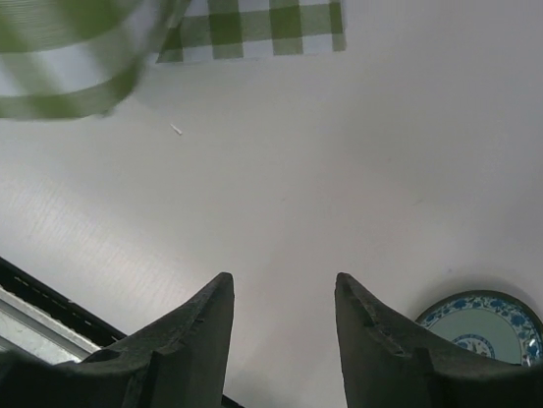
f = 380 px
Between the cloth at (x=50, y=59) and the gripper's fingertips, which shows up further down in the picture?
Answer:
In the picture, the gripper's fingertips appear further down.
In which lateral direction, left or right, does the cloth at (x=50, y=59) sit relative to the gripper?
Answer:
The cloth at (x=50, y=59)? left.
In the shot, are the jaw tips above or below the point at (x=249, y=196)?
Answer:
In the shot, the jaw tips are below the point at (x=249, y=196).
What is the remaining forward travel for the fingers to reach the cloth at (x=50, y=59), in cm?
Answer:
Looks like 10.5 centimeters.
